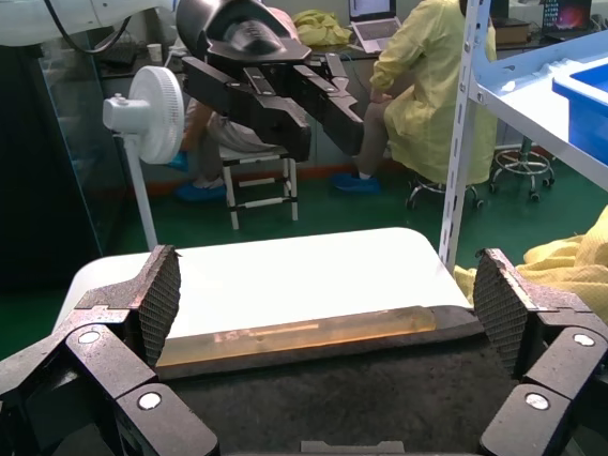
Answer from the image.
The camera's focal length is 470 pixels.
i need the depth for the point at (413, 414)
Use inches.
19.1 in.
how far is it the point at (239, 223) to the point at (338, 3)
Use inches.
51.4 in.
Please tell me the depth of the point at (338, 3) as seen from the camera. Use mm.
2534 mm.
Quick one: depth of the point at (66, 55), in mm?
1838 mm.
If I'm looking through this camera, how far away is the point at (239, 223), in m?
2.381 m.
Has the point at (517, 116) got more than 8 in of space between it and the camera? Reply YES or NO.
YES.
